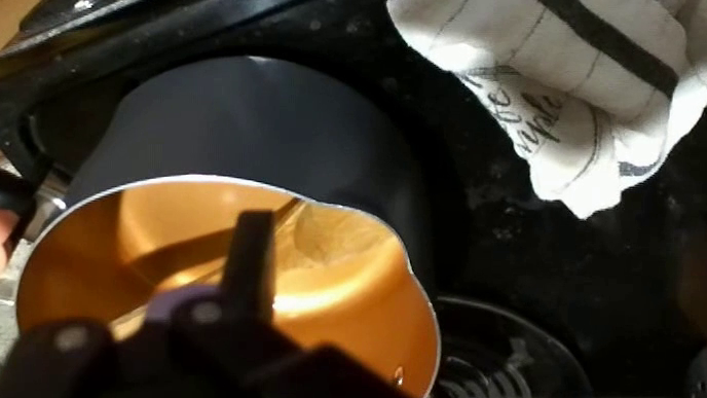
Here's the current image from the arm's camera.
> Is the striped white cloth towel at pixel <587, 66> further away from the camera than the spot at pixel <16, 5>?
Nope
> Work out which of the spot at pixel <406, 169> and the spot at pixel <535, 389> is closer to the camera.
The spot at pixel <406, 169>
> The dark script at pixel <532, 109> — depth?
16.3 inches
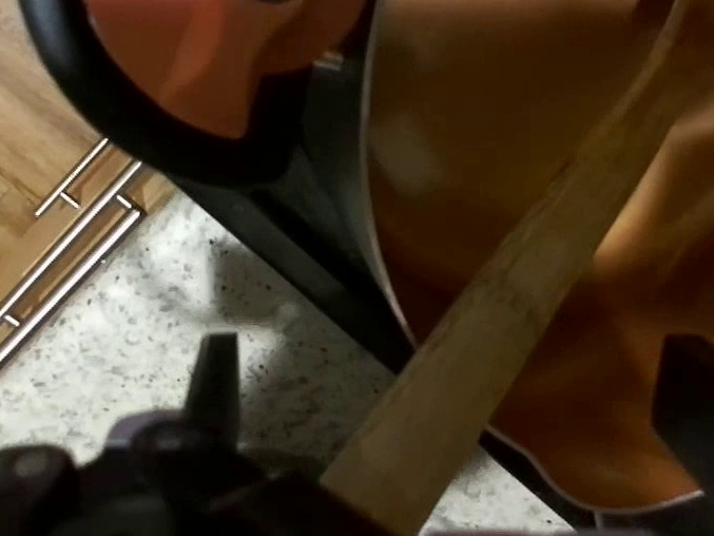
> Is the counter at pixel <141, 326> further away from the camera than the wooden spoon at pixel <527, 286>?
Yep
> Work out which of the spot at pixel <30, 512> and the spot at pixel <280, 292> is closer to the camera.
The spot at pixel <30, 512>
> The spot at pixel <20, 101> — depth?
46.1 inches
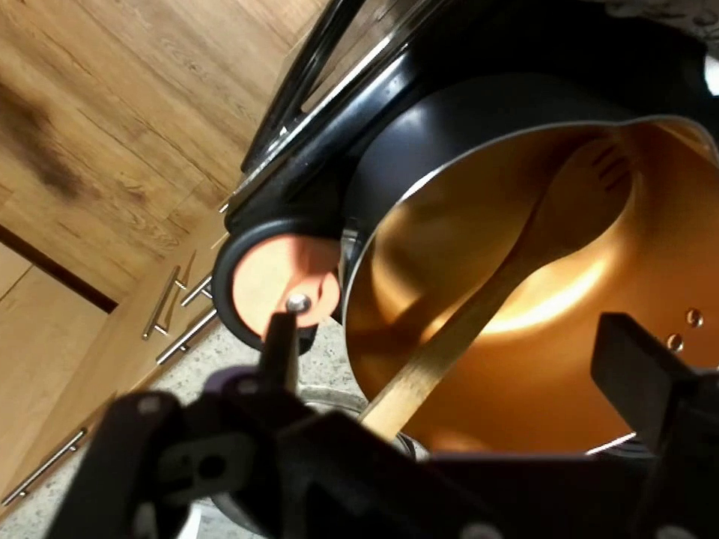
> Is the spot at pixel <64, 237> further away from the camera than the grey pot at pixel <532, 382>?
Yep
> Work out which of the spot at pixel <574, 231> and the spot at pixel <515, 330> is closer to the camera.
The spot at pixel <574, 231>
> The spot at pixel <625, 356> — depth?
5.7 inches
